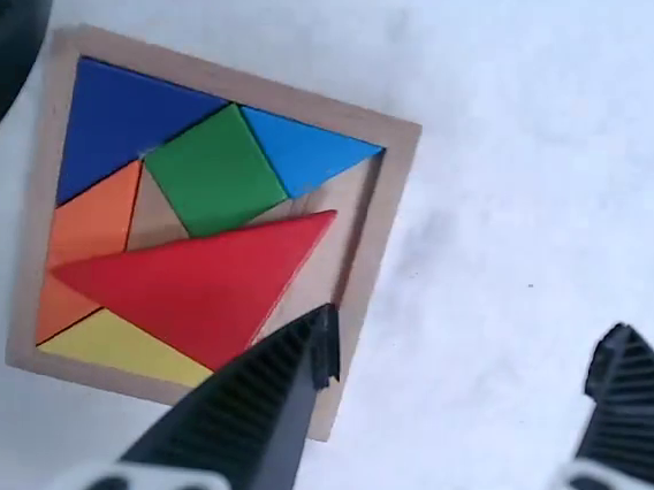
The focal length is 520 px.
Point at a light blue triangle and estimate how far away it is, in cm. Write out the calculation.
Position in the image: (306, 154)
Edge pixels: (291, 197), (312, 126)
Span in the image = sqrt((312 - 291)^2 + (197 - 126)^2) = 74 px
True span: about 2.3 cm
Distance = focal length * true span / span in the image = 520 * 2.3 / 74 = 16.2 cm
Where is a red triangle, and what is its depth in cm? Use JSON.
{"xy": [202, 295], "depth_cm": 17.4}
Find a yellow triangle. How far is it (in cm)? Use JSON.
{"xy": [107, 341], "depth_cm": 17.9}
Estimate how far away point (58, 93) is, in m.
0.17
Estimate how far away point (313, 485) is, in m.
0.20
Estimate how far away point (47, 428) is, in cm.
19.4
